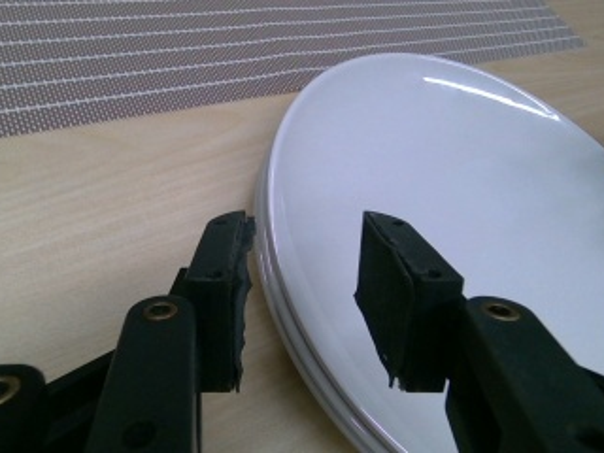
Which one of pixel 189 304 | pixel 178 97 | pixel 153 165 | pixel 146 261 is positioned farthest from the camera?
pixel 178 97

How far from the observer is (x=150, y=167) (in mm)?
164

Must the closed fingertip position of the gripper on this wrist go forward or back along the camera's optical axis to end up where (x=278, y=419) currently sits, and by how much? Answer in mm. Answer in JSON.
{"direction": "forward", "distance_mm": 21}

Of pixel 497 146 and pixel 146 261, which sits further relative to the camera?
pixel 497 146

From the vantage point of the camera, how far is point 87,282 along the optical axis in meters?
0.135

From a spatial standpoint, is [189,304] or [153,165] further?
[153,165]

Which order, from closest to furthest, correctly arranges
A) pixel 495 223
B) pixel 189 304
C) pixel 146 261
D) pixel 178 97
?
pixel 189 304 → pixel 146 261 → pixel 178 97 → pixel 495 223

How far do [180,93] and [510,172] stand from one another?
0.560 feet

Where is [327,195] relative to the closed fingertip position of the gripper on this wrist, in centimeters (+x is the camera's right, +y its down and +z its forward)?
(1.0, -2.1, 5.9)

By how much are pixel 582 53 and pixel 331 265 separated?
338 millimetres

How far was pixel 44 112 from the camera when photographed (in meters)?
0.159

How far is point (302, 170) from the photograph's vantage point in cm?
16.7

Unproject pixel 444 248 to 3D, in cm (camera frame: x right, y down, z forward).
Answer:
(6.6, 1.0, 19.6)

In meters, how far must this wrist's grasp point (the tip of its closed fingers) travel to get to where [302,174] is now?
0.060

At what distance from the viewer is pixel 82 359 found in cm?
12.3

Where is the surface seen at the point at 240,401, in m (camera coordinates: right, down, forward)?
(-0.020, 0.058, 0.133)

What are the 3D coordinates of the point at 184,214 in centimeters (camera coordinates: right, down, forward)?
(-4.7, -0.5, 16.0)

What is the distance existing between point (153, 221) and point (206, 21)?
0.417ft

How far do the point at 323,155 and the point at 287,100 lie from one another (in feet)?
0.167

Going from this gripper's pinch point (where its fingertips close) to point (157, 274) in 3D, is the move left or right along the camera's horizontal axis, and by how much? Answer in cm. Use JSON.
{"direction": "left", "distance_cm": 5.3}

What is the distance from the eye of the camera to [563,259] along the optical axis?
0.212 m

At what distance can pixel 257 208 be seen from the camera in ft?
0.469

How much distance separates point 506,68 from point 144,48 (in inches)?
9.83

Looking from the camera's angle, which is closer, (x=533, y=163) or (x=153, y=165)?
(x=153, y=165)

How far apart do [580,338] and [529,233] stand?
0.053 metres

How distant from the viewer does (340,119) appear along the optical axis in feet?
0.602

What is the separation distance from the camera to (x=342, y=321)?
0.480 ft
